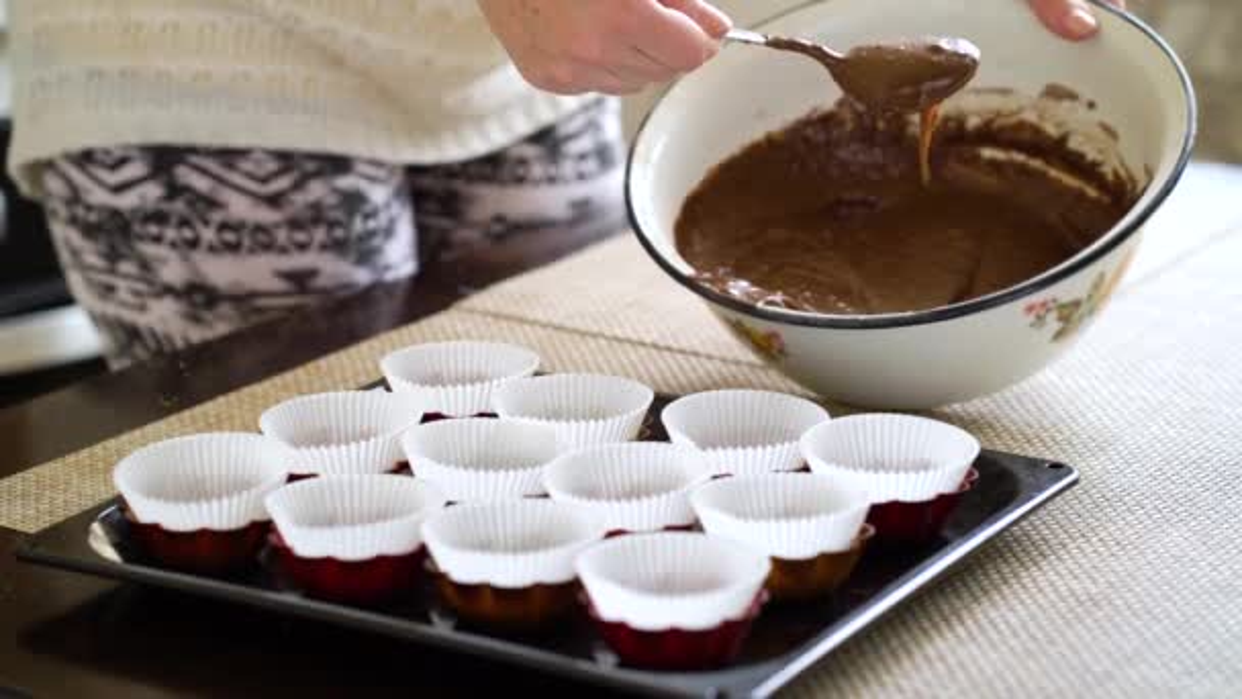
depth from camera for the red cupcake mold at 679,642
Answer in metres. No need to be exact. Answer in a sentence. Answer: The camera sees the red cupcake mold at 679,642 at a depth of 0.9 m.
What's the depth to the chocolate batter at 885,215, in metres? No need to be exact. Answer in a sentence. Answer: The chocolate batter at 885,215 appears at a camera distance of 1.3 m.
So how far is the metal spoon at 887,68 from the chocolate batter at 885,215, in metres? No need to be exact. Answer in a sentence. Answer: As the crow flies, the metal spoon at 887,68 to the chocolate batter at 885,215 is 0.1 m.
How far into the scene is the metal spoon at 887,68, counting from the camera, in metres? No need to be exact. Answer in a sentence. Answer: From the look of it, the metal spoon at 887,68 is 1.2 m from the camera.
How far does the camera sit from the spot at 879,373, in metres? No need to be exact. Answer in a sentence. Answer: Measured from the camera, the spot at 879,373 is 1.2 m away.
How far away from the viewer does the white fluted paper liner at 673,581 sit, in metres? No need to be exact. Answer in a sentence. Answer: The camera sees the white fluted paper liner at 673,581 at a depth of 1.0 m.
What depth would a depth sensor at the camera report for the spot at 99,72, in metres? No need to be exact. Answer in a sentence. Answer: The estimated depth of the spot at 99,72 from the camera is 1.4 m.
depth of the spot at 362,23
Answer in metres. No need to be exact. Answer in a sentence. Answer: Relative to the camera, the spot at 362,23 sits at a depth of 1.4 m.
